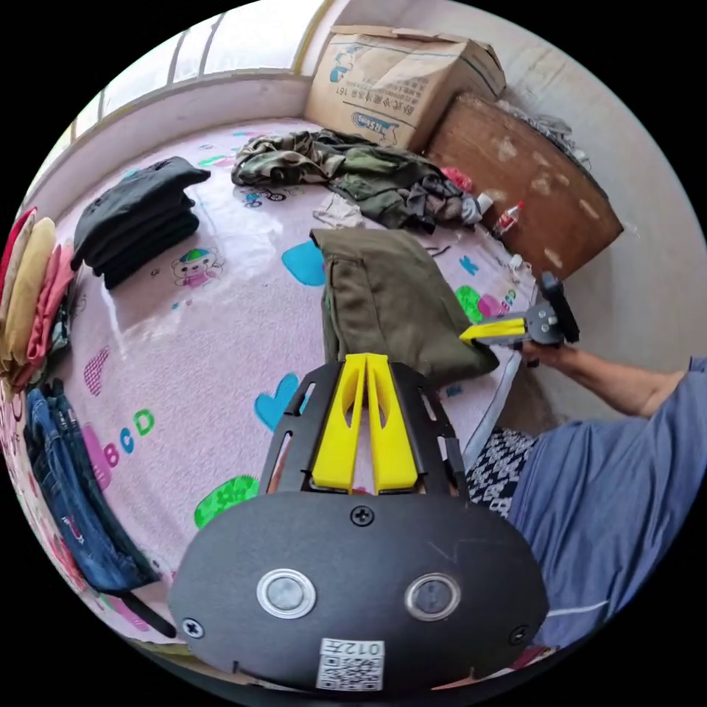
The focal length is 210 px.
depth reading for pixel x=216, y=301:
12.9in
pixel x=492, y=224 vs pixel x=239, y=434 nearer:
pixel x=239, y=434
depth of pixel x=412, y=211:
20.9in
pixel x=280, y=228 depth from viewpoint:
17.2in
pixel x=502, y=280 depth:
26.5in
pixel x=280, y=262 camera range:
15.7in
